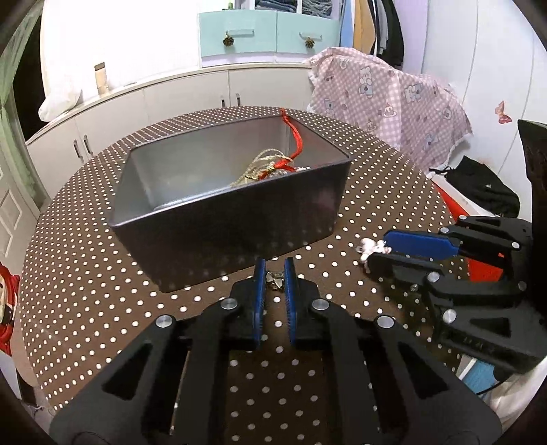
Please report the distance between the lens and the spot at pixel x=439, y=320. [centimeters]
It's about 6.7cm away.

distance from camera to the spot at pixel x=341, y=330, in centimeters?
Approximately 6.1cm.

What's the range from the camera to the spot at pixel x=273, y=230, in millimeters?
It's roughly 126mm from the lens.

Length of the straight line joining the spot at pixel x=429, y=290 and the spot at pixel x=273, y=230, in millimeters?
About 97mm.

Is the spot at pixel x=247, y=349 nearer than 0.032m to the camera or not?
nope

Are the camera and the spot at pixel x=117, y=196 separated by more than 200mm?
nope

